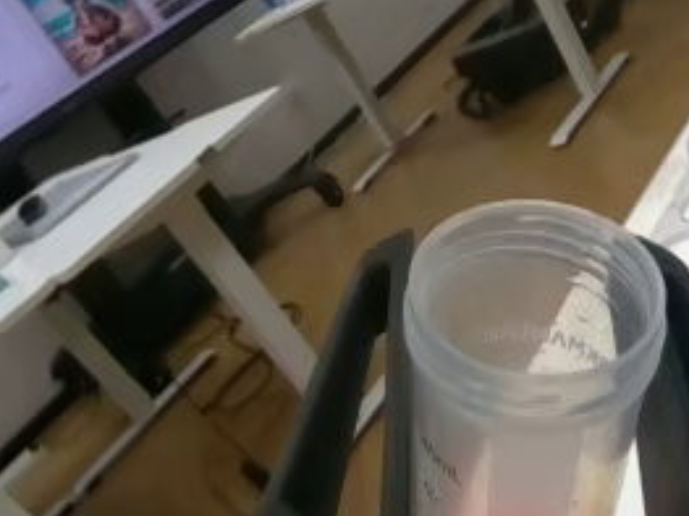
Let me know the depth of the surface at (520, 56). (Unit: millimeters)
approx. 2995 mm

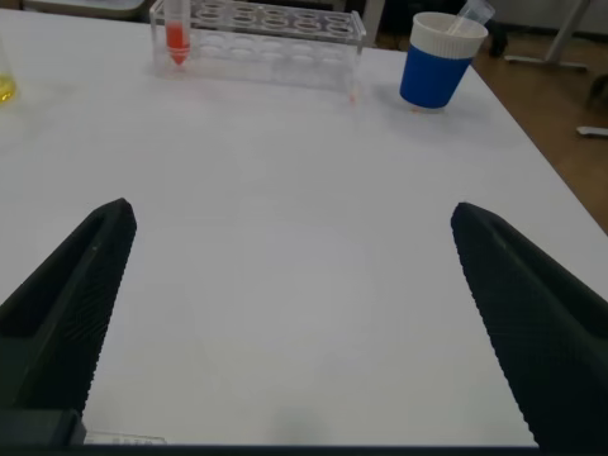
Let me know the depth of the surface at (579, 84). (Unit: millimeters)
approx. 2720 mm

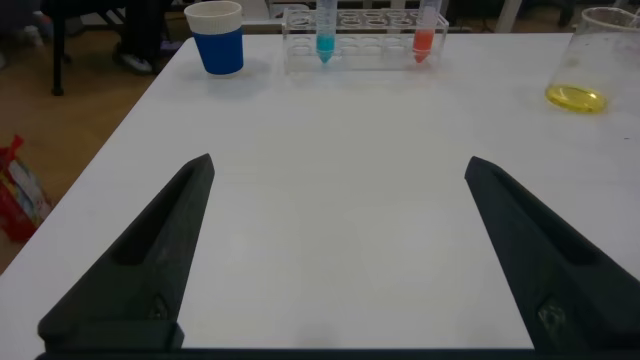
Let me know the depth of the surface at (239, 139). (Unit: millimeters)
approx. 375 mm

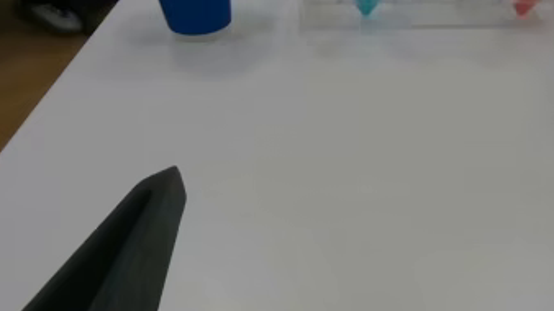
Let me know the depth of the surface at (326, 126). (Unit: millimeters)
approx. 389 mm

